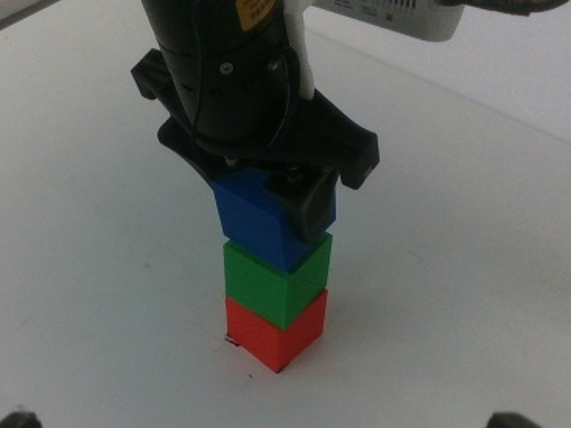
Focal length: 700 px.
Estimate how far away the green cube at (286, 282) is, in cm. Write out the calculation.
True size ~ 6.5 cm
Edge pixels: (226, 288), (326, 279)
Size in pixels = sqrt((326 - 226)**2 + (288 - 279)**2) = 100 px
Depth = focal length * true size / size in pixels = 700 * 6.5 / 100 = 45.5 cm
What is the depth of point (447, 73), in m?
0.68
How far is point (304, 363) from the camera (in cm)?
49.6
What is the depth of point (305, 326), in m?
0.48
